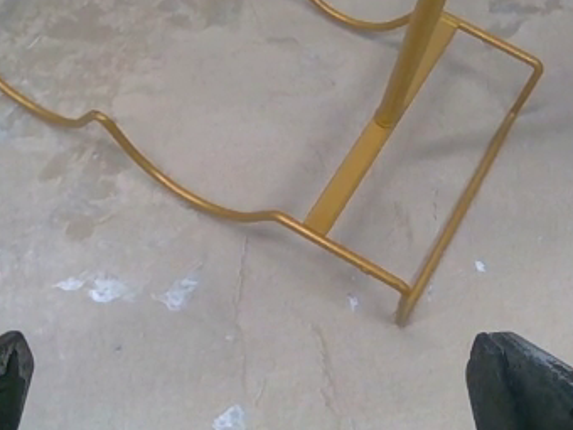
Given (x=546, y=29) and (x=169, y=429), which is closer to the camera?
(x=169, y=429)

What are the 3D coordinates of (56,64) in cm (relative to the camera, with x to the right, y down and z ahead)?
(-13.0, -8.4, 41.2)

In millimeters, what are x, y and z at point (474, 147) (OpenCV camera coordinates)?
(106, -38, 409)

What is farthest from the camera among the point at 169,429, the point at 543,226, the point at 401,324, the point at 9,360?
the point at 543,226

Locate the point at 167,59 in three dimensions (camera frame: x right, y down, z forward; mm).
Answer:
(-68, -89, 418)

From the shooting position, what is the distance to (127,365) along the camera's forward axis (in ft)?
1.146

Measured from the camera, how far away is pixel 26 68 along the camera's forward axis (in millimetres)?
410

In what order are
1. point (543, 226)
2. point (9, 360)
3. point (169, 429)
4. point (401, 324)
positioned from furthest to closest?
point (543, 226), point (401, 324), point (169, 429), point (9, 360)

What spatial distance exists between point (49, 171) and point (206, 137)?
85mm

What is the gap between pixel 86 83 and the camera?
0.409 m

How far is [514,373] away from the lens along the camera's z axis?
4.85 inches

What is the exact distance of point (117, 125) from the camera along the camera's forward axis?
398mm

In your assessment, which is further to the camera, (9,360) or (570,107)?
(570,107)

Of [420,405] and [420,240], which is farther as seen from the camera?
[420,240]

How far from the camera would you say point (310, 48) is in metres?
0.428

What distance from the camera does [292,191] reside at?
0.391m

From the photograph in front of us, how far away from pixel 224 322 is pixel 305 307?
41 mm

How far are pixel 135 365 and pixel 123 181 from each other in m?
0.098

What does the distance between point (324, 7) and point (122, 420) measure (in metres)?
0.261

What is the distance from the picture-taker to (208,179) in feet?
1.282

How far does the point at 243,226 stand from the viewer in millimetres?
381

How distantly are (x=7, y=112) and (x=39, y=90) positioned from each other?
0.069 feet

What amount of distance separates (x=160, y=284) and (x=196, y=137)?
3.36 inches
